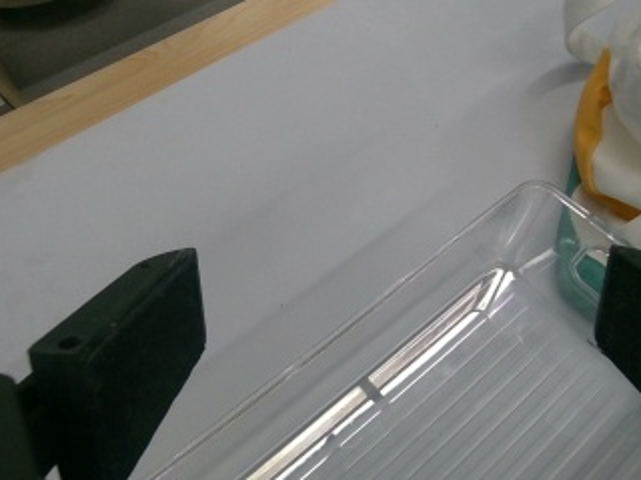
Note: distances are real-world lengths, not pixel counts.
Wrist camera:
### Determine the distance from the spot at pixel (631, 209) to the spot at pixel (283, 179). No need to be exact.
210 mm

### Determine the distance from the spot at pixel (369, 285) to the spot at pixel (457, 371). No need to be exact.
66 mm

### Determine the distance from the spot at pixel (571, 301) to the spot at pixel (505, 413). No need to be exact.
71 mm

